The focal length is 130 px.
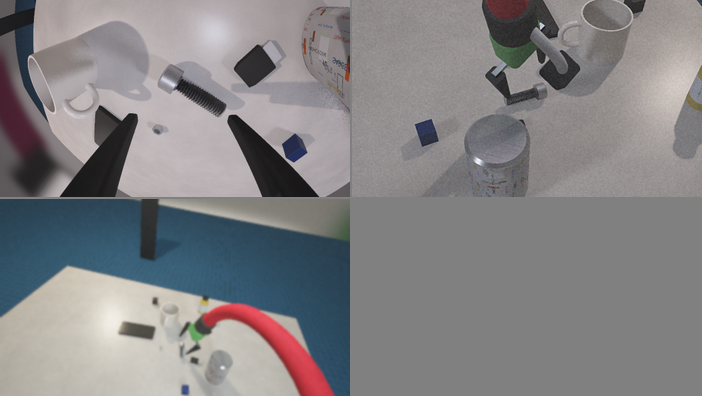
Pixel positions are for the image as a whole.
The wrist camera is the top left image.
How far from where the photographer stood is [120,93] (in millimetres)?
171

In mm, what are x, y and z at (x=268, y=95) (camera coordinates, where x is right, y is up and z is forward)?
(93, 3, 113)

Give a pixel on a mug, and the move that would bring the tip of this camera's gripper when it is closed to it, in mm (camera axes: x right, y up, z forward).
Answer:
(65,76), offset (-128, 39, 19)

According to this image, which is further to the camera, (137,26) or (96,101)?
(96,101)

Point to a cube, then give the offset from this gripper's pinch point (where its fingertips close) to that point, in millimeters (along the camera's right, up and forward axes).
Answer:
(294,148), offset (138, -46, 15)

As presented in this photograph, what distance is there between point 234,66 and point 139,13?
101mm

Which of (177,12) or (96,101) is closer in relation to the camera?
(177,12)

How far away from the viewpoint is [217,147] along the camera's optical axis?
0.169 m

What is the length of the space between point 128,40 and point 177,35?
0.053m

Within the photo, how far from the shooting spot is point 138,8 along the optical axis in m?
0.106

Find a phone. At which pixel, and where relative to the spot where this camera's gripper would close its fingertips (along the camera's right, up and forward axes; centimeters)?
(104, 124), offset (-13.3, -3.3, 11.9)

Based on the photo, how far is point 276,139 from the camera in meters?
0.134

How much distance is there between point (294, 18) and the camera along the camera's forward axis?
0.068m

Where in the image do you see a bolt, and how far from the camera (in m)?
[191,90], 0.119 m

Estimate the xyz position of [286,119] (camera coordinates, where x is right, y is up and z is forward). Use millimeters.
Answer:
(128, -24, 118)

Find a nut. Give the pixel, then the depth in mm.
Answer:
(158,127), 175 mm

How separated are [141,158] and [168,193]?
20.0cm

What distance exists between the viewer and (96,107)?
0.484 ft

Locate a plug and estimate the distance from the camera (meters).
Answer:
(257,64), 0.095 meters

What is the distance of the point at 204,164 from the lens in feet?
0.656

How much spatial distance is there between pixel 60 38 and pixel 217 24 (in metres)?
0.240

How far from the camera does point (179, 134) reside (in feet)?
0.581

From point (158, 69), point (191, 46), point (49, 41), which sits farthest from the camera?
point (49, 41)
